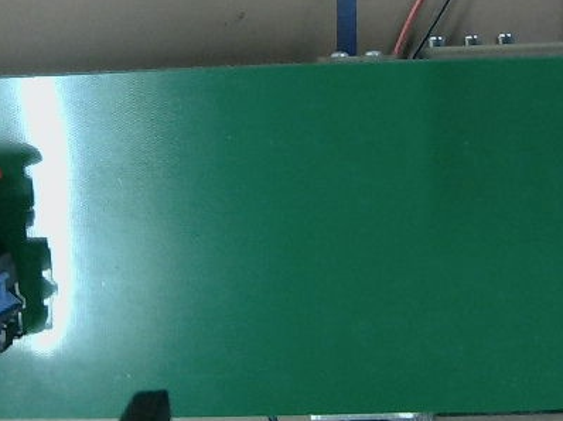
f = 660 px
**dist the surface at 320,130 to the surface at 217,2? In cm, please. Tell me briefly.**
Just about 10.9 centimetres.

**The surface at 395,339 is how far from the camera? In cm, please. Tell me briefly.**
Around 28.3 centimetres.

**What's the depth to the surface at 320,130? In cm, please. Tell me briefly.**
I'd estimate 27.5 centimetres.

